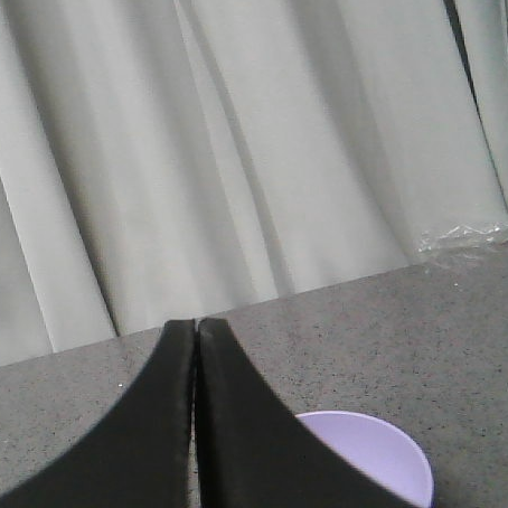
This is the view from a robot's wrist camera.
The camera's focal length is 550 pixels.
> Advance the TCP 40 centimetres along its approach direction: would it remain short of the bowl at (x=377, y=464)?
no
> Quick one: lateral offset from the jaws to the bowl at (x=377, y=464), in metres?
Roughly 0.125 metres to the right.
